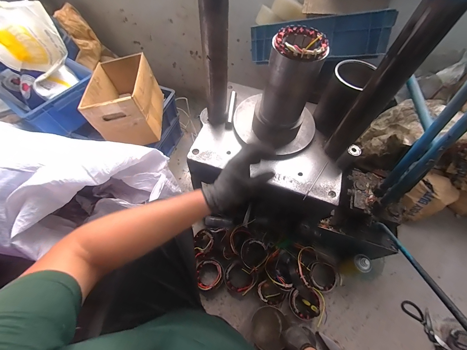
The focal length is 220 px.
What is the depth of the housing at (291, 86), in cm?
55.9
